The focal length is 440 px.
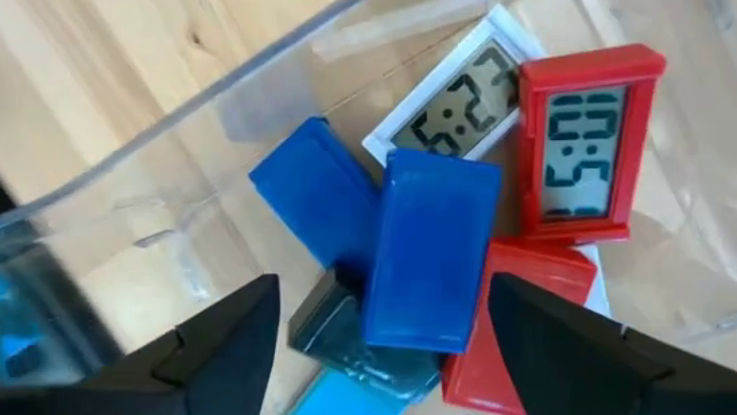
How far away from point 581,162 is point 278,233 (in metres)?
0.12

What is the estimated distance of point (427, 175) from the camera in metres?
0.13

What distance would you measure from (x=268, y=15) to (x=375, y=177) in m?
0.07

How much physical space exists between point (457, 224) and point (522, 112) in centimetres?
4.1

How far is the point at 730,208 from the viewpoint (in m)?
0.17

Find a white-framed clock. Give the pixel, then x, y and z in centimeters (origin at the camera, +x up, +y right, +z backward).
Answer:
(466, 100), at (3.6, 3.3, -15.0)

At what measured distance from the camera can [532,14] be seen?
158mm

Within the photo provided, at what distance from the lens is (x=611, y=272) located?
0.576 ft

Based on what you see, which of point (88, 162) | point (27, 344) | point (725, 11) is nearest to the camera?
point (725, 11)

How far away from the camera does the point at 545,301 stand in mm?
88

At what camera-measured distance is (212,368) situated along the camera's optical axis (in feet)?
0.21

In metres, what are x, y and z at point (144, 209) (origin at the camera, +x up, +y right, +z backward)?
(-0.001, -0.102, -0.195)

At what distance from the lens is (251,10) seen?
16.9 centimetres

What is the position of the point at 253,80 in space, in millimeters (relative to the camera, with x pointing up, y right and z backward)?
(51, -46, -175)

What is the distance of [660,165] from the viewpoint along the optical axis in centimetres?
16.4

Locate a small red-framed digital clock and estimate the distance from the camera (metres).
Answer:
(588, 139), 0.137 metres

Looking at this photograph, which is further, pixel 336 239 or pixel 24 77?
pixel 24 77

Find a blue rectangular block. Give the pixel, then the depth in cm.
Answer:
[425, 248], 13.8 cm

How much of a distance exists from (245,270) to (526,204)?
121 mm
